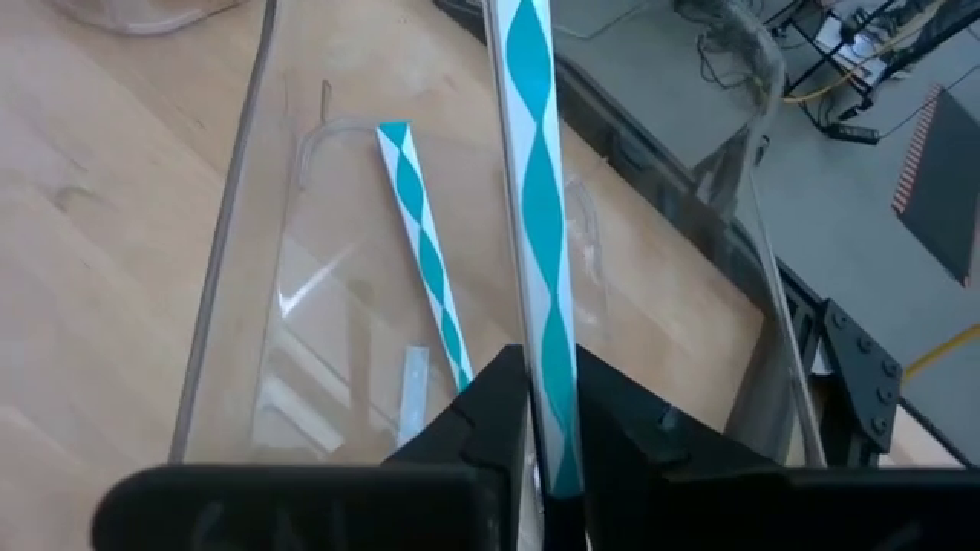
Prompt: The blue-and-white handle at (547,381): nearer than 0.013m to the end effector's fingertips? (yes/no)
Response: No.

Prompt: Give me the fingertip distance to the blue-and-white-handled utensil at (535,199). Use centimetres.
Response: 4.5

